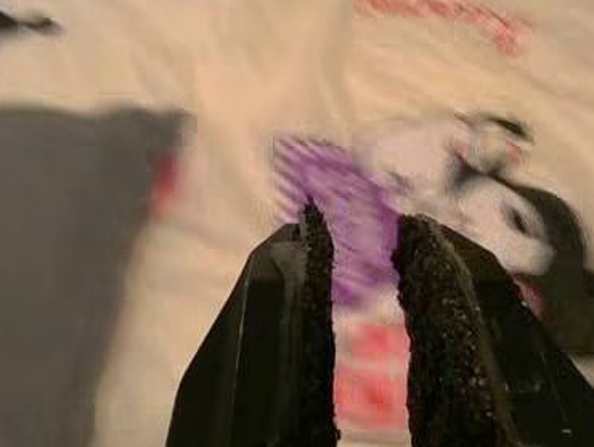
Quick one: depth of the spot at (336, 179) (centimetres)?
Answer: 42.3 cm.
Please tell me the depth of the spot at (124, 140) as seen from the camera. Answer in centimetres.
Answer: 34.1 cm.
how far past the spot at (448, 311) is the spot at (142, 354), depth-wise
Answer in centimetres.
Answer: 27.4 cm.
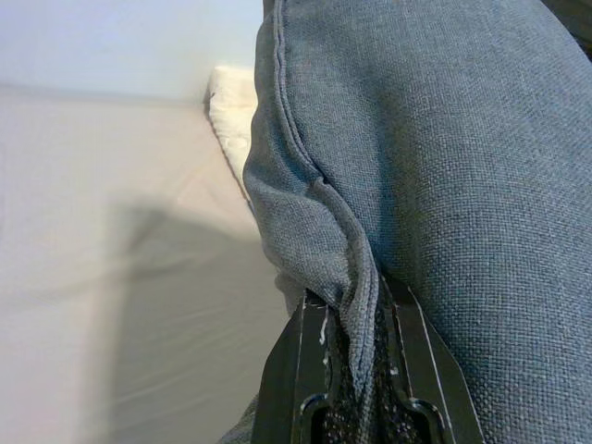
Quick one: depth of the spot at (561, 154) (centimetres)?
Answer: 10.2 cm.
Please tell me the depth of the spot at (425, 117) as seen from the camera. Answer in centimetres.
Answer: 10.5 cm.
how far past the spot at (486, 278) is the spot at (223, 325), depth-wise
Answer in centimetres.
Answer: 38.3 cm.
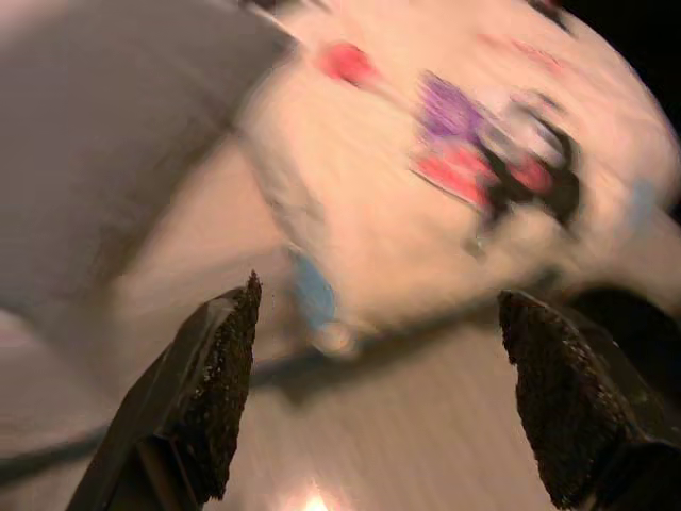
Quick one: depth of the spot at (449, 273) (centimetres)?
Answer: 53.1 cm.
Please tell me the depth of the spot at (112, 78) as seen from the camera. Answer in centimetres.
Answer: 44.1 cm.
how far past the spot at (208, 435) is the spot at (378, 202), depth-wise
Answer in centimetres.
Answer: 40.7 cm.
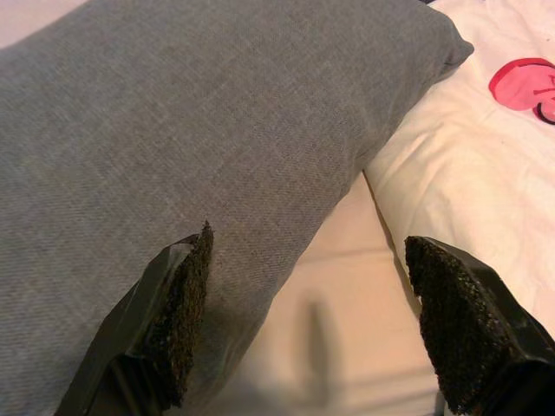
Quick one: depth of the spot at (506, 368) (centimetres)?
Answer: 6.7 cm.
Please tell me the depth of the spot at (230, 349) as seen from the camera. Answer in centimetres.
Answer: 14.2 cm.
how far past the spot at (231, 230) is the spot at (329, 366), depth-wise
Answer in centimetres.
Answer: 7.3 cm.
